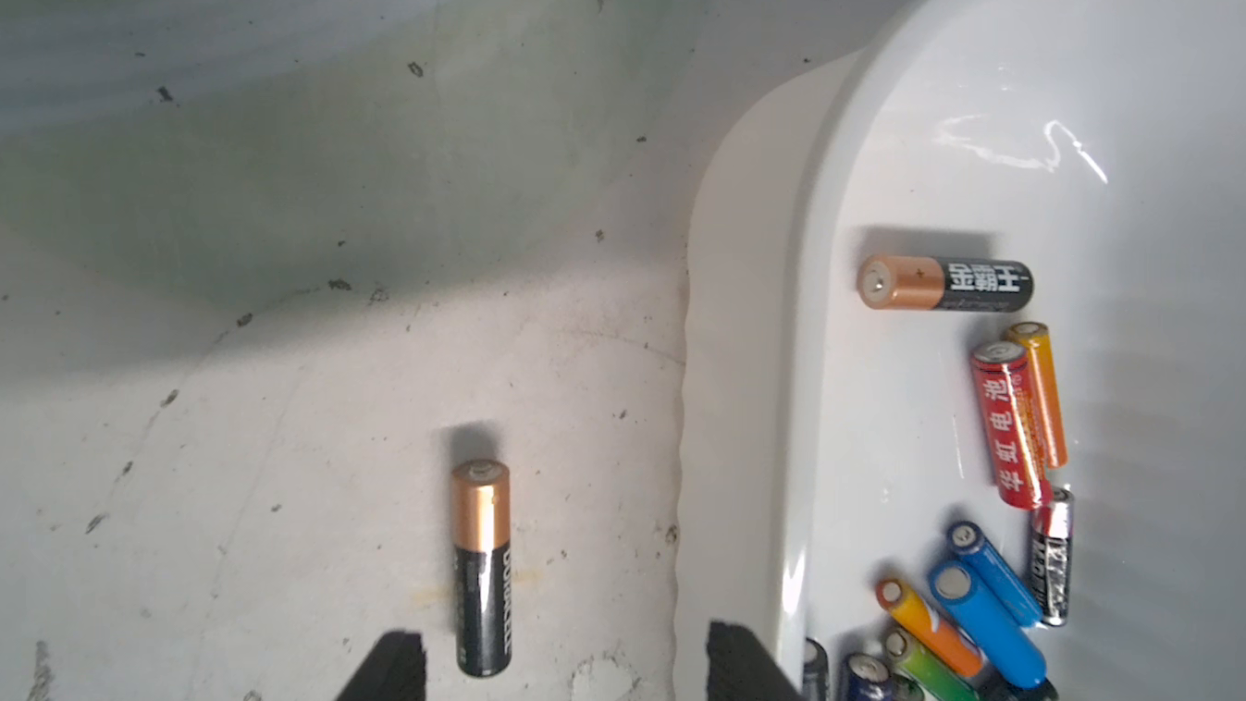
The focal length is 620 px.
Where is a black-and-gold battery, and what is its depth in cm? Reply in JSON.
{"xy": [484, 571], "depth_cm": 14.9}
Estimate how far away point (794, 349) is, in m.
0.097
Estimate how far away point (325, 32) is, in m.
0.132
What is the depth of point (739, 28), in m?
0.154
